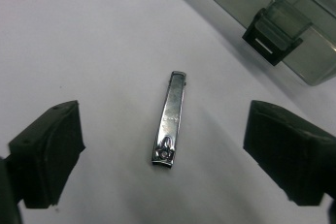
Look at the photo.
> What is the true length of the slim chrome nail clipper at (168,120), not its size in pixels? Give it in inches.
I make the slim chrome nail clipper at (168,120) about 2.2 inches.
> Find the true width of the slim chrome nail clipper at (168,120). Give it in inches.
Just about 0.4 inches.
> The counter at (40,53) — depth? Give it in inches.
Close to 5.4 inches.
